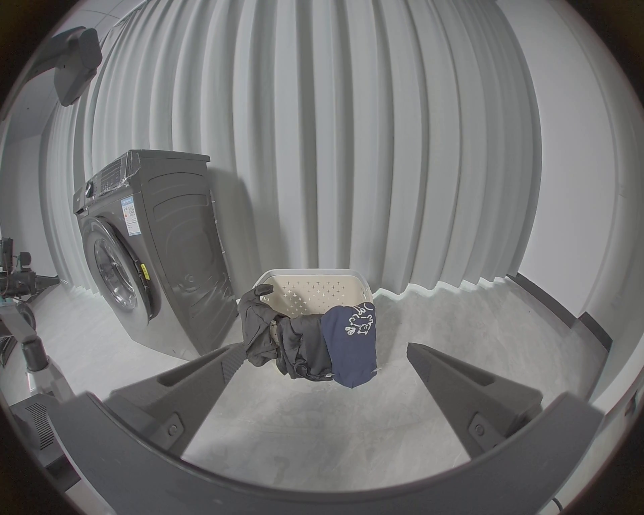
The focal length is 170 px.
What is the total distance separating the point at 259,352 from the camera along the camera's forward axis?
45.0 cm

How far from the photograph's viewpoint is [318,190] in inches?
35.01

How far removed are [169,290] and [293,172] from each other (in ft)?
2.378

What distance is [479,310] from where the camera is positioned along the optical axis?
835mm

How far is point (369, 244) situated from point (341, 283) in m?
0.373

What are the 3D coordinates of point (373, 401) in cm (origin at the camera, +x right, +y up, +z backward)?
(18.0, -50.8, -49.3)

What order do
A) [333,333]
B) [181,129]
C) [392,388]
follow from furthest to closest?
[181,129]
[392,388]
[333,333]

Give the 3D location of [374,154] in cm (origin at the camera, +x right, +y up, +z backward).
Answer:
(25.4, 50.2, -76.2)

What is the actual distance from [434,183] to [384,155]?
0.342 meters

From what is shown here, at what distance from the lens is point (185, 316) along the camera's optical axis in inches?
20.21

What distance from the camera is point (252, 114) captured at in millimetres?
659

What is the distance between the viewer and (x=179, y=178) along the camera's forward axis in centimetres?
48.0

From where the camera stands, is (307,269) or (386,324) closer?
(307,269)

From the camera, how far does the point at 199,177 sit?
1.920 ft

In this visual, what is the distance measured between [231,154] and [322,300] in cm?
87.2

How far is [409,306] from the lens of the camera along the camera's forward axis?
3.121 feet

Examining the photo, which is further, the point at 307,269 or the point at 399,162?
the point at 399,162

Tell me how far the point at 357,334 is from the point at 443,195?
0.910m

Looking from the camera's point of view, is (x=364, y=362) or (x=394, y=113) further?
(x=394, y=113)

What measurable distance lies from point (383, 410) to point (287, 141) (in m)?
1.196

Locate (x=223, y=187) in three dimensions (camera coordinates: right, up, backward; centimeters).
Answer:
(-51.8, 36.7, -81.4)

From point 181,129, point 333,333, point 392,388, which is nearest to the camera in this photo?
point 333,333

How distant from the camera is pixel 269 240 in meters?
0.955
